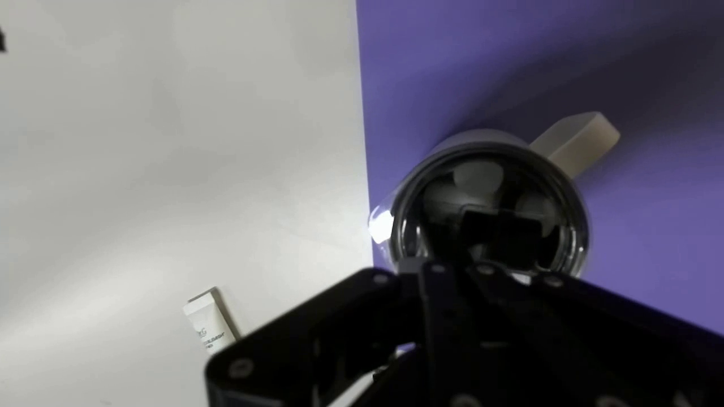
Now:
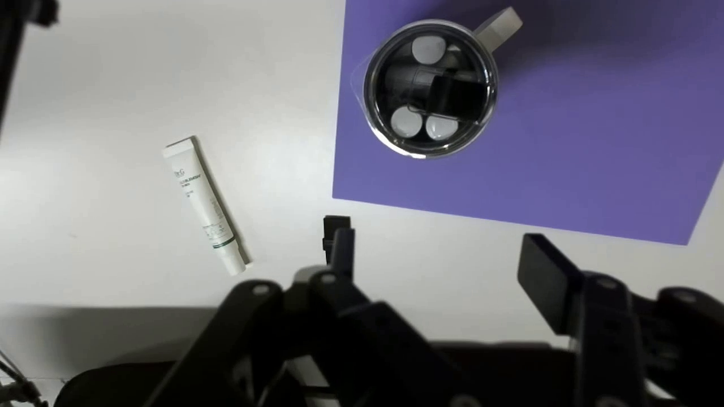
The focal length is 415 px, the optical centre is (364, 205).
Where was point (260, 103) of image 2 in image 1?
[282, 243]
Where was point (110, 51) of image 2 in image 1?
[123, 206]
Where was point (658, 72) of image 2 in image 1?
out of view
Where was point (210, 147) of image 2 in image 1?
[233, 297]
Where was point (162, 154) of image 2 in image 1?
[183, 311]
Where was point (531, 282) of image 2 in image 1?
on the gripper
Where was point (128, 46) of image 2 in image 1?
[140, 199]
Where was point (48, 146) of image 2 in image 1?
[73, 310]
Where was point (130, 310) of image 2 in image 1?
out of view
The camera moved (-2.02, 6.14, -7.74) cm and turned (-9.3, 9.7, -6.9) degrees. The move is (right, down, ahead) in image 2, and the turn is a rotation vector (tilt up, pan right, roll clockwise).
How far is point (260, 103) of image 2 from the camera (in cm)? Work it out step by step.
Match in image 1: (282, 243)
Lens distortion: small
With the camera's turn undone = (282, 243) rotated by (9.3, -9.7, 6.9) degrees = (206, 161)
Parallax in y = 161 - 103 = 58 px
Pixels from centre = 161 - 205 = -44 px
Depth = (focal length * move down - pixels from centre * move ahead) / parallax = (415 * 6.14 - (-44) * (-7.74)) / 58 = (2548.1 - 340.56) / 58 = 2207.54 / 58 = 38.1 cm
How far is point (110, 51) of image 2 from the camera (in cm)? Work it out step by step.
Match in image 1: (123, 206)
Lens distortion: small
With the camera's turn undone = (123, 206) rotated by (9.3, -9.7, 6.9) degrees = (18, 96)
Parallax in x = 18 - 110 = -92 px
Pixels from centre = 18 - 364 = -346 px
Depth = (focal length * move right - pixels from centre * move ahead) / parallax = (415 * (-2.02) - (-346) * (-7.74)) / (-92) = (-838.3 - 2678.04) / (-92) = -3516.34 / (-92) = 38.2 cm
